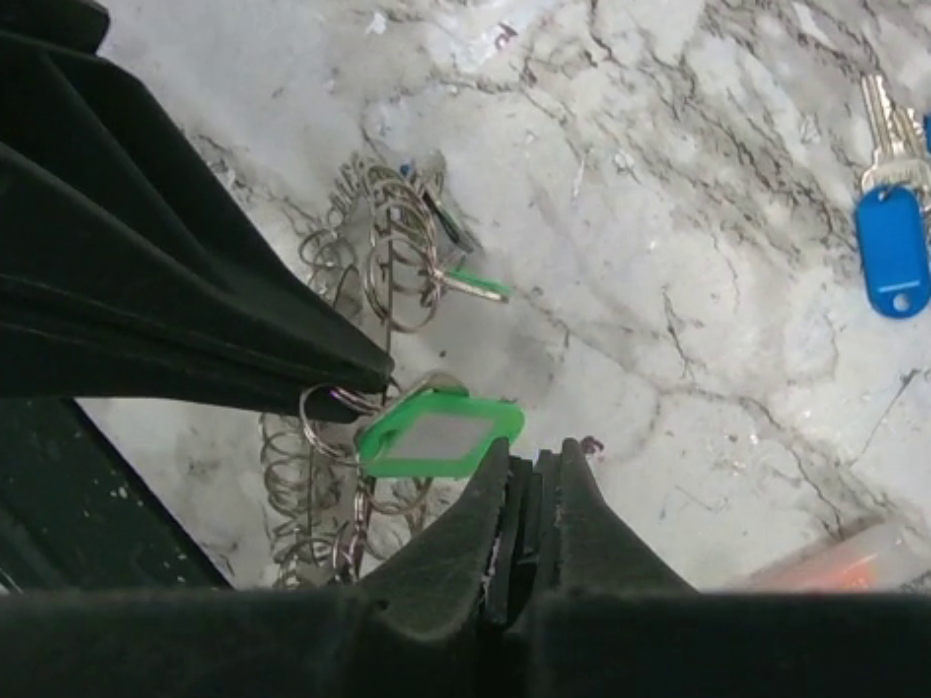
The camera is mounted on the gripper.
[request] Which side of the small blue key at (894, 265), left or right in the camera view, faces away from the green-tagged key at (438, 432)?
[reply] right
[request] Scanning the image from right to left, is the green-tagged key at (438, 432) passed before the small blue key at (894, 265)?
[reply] no
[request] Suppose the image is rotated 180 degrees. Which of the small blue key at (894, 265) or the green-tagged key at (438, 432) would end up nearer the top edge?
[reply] the green-tagged key
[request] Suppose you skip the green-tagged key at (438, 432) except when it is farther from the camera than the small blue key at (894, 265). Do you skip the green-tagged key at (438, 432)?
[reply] yes
